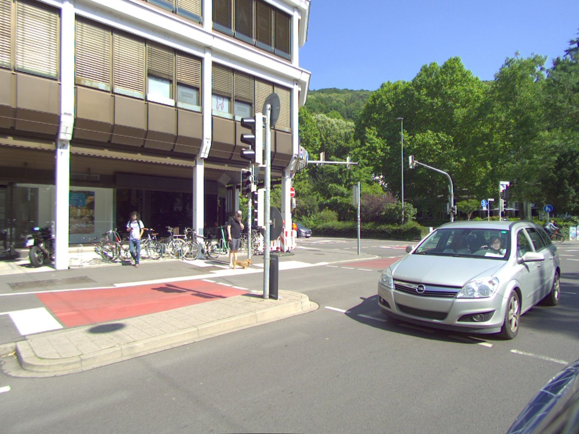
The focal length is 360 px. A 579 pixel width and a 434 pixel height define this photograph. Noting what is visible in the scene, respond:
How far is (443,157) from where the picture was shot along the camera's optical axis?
69179 mm

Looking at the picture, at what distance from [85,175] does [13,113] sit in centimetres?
427

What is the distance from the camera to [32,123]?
369 inches

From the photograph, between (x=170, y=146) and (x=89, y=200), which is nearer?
(x=170, y=146)

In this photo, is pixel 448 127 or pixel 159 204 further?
pixel 448 127

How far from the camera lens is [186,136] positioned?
12488 mm

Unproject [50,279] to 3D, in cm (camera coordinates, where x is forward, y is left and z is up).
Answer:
(863, 600, -150)

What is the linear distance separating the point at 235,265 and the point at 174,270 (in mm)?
2051

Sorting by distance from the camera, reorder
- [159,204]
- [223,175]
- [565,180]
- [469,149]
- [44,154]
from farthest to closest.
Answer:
[469,149], [565,180], [159,204], [223,175], [44,154]

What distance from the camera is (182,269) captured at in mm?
10854

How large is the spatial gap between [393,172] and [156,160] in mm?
70399

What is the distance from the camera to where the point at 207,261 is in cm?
1278

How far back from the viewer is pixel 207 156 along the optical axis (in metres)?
13.4

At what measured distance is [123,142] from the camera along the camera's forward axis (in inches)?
442

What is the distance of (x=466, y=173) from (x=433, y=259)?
2826 inches

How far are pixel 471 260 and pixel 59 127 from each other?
1068cm

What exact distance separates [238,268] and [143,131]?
5.34m

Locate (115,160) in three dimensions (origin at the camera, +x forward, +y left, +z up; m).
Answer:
(13.53, 6.79, 2.12)

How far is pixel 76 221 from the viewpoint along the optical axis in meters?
13.5

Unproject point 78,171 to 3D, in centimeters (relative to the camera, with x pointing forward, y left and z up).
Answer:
(1284, 787, 163)

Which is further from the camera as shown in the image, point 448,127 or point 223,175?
point 448,127

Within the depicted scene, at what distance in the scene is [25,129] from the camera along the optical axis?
933 centimetres

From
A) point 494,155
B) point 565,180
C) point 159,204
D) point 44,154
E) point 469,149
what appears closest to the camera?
point 44,154
